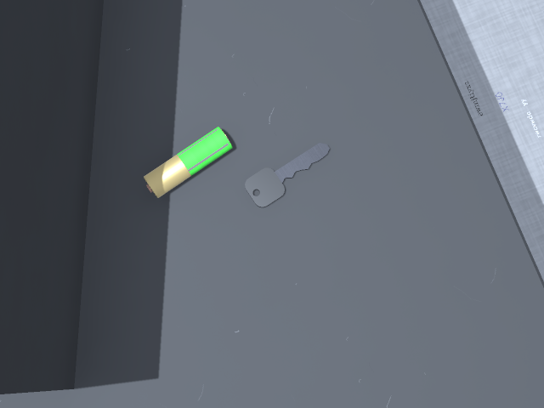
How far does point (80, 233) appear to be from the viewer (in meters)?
0.55

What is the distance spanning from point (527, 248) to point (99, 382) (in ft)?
0.80

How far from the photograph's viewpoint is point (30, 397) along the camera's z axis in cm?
55.3

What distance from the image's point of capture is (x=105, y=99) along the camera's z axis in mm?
580

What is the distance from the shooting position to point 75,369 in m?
0.55

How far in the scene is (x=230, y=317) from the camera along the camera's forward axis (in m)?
0.56

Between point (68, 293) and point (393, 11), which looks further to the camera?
point (393, 11)

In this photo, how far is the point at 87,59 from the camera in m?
0.55

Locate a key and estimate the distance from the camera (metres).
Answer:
[275,179], 0.568 metres

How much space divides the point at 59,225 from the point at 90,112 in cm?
9.0

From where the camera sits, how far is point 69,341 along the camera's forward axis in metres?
0.54

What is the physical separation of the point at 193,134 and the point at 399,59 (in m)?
0.12

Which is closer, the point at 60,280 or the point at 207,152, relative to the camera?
the point at 60,280

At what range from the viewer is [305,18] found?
58.6cm

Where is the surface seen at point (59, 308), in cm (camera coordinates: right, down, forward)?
(-10.5, 5.2, 50.9)

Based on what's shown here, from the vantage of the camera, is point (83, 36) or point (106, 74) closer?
point (83, 36)

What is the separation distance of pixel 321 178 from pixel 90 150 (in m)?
0.13

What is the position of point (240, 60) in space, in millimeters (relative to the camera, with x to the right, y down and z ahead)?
(-18, -81, 583)
